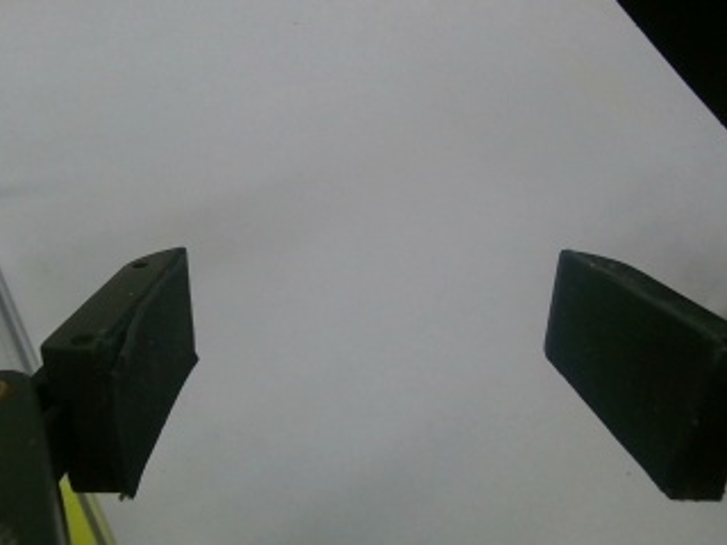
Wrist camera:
From where the picture was taken, the spot at (153, 505) is about 182 millimeters away.
The Euclidean distance from the spot at (337, 87) to the spot at (684, 139) measures 325 millimeters.
The camera sees the spot at (260, 334) at a depth of 226 millimeters.
Subtracting the depth of the spot at (101, 35) from that of the spot at (562, 114) gives 140 millimeters.
Of the spot at (337, 87) and the spot at (148, 189), nearest the camera position is the spot at (148, 189).
The picture puts the spot at (684, 139) at a depth of 450 millimeters.
